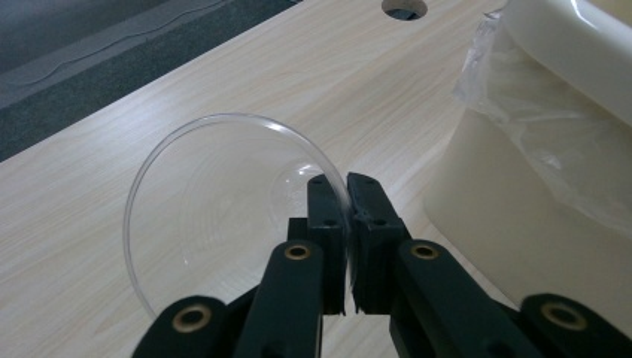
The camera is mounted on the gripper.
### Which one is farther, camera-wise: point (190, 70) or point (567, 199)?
Point (190, 70).

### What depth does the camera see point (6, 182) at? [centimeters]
Around 24.1 cm.

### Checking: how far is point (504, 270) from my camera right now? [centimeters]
Around 18.4 cm.

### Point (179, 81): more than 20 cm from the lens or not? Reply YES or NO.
YES.

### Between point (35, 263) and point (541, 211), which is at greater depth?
Point (35, 263).

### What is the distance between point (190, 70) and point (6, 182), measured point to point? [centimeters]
Around 16.6 cm.

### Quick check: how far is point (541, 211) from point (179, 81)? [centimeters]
Around 29.0 cm.

